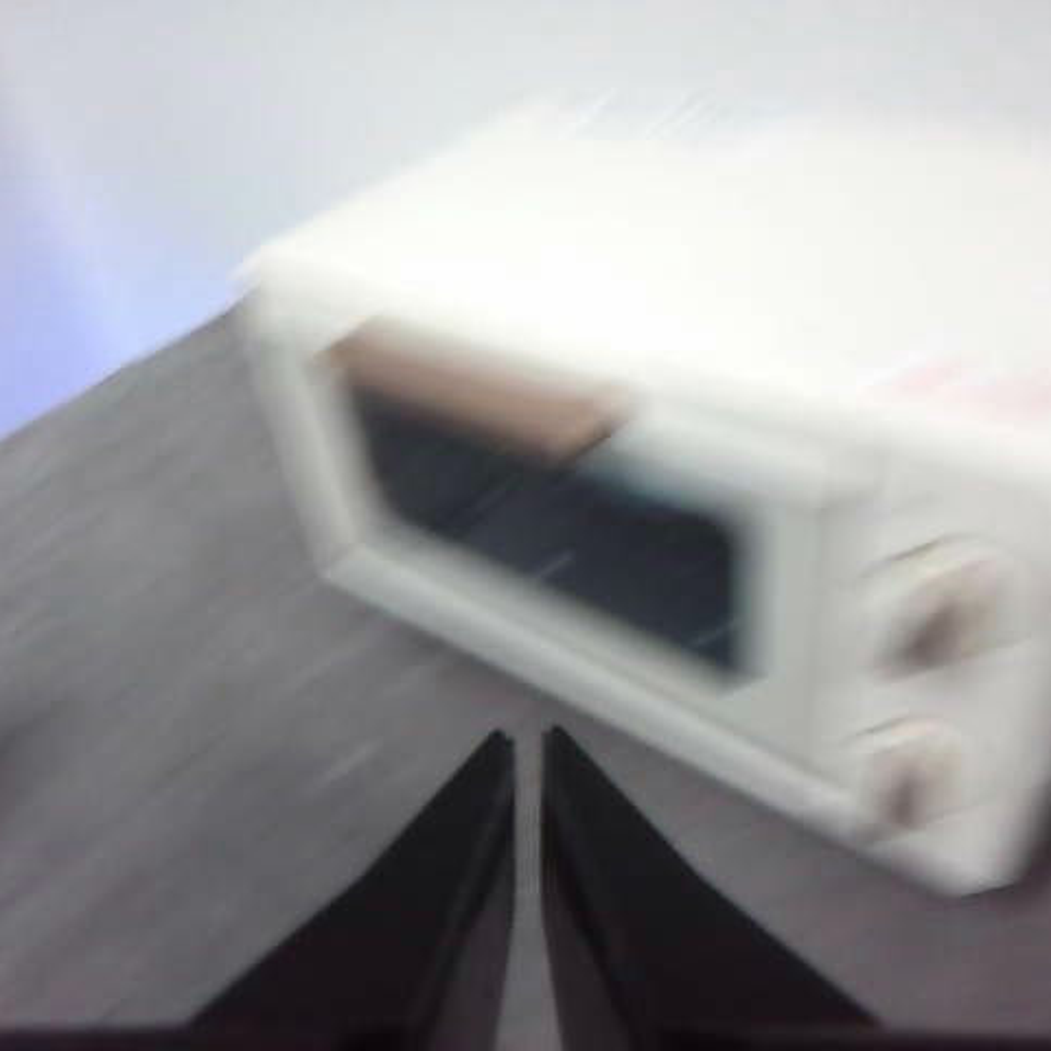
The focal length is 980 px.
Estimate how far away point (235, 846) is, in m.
0.44
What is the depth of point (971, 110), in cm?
56.5
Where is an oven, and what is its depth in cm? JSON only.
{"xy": [728, 469], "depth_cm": 30.4}
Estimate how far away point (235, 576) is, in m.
0.60
